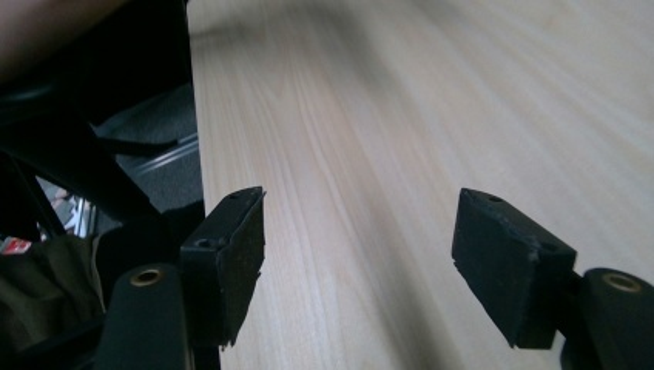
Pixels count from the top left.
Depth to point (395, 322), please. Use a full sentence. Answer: The range from the camera to point (395, 322) is 150 millimeters.
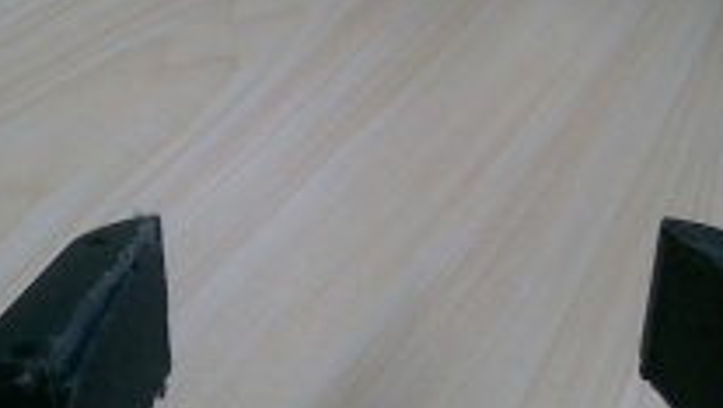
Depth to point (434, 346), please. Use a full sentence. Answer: The range from the camera to point (434, 346) is 195 millimeters.
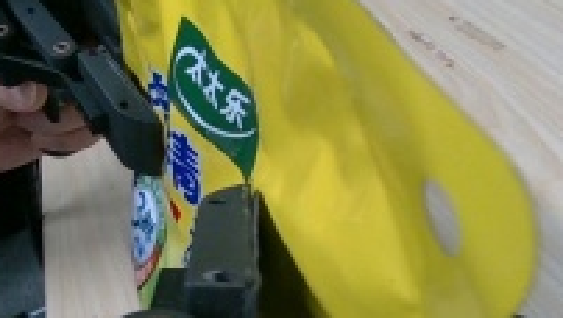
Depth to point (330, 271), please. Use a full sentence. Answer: The range from the camera to point (330, 271) is 84 millimeters.
